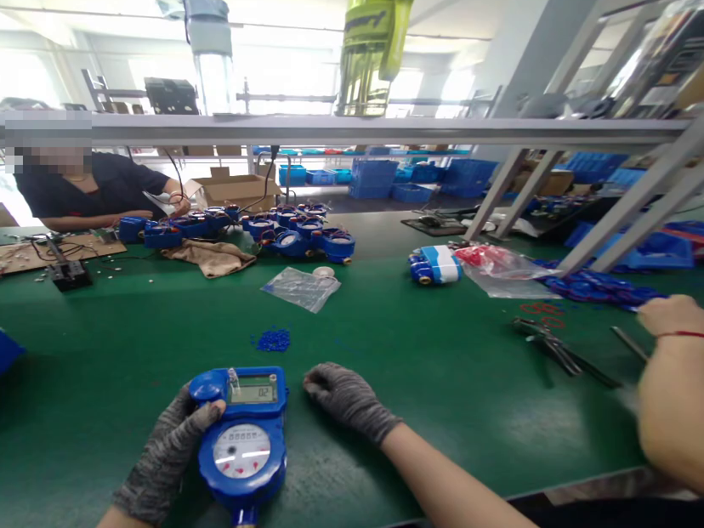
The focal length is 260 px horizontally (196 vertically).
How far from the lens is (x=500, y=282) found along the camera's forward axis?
0.90 metres

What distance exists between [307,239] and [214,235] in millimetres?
409

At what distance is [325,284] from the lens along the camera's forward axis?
670 millimetres

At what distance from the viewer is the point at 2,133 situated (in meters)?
0.57

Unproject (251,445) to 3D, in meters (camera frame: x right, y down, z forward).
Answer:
(-0.105, 0.252, 0.257)

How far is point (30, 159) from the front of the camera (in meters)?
0.62

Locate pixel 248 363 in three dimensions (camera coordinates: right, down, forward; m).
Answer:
(-0.183, 0.236, 0.440)

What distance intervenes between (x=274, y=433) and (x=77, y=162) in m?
1.22

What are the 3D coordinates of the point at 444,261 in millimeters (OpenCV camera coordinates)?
(226, -6, 776)

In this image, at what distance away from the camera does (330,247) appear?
81.6 cm

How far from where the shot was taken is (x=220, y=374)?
29.1 centimetres

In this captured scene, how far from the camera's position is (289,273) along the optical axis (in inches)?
27.11

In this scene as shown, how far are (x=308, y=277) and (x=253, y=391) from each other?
415mm

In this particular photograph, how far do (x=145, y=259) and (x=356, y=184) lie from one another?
4.20 m

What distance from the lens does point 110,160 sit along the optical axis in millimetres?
803

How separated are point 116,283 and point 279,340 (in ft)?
1.73

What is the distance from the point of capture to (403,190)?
5.71 meters
